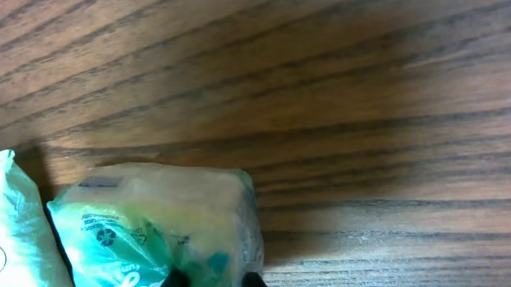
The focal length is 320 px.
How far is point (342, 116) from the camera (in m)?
0.079
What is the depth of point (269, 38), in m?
0.076
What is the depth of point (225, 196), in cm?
8.6
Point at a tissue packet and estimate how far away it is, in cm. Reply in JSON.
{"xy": [150, 218], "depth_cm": 8.2}
